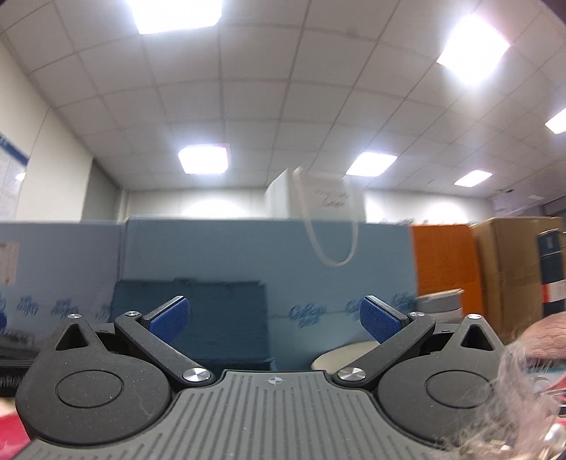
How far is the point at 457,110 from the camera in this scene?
7.245 feet

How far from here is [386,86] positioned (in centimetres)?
205.1

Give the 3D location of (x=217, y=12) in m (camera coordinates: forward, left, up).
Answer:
(1.291, 0.381, 1.513)

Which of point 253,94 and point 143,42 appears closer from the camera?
point 143,42

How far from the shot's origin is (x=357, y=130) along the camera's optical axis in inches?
111.69

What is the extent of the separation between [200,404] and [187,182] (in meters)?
4.34

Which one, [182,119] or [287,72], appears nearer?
[287,72]

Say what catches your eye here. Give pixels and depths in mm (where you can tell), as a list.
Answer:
- dark can [552, 272]
- white paper bag [315, 197]: 426 mm
- orange box [444, 258]: 458 mm
- grey lidded cup [439, 304]: 335 mm
- white bowl [340, 356]: 317 mm
- brown carton [509, 262]

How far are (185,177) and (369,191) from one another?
3147 millimetres

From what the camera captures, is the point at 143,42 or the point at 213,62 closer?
the point at 143,42

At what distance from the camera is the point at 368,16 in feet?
4.31

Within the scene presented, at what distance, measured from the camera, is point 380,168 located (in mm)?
3766

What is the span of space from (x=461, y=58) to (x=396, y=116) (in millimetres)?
1081

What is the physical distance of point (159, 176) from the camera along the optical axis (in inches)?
148.30

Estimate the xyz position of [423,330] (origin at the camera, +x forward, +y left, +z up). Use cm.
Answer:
(7.3, -5.0, -3.2)

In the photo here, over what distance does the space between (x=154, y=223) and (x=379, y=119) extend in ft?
9.61

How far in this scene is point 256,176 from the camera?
4.00 metres

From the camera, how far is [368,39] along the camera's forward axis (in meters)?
1.53
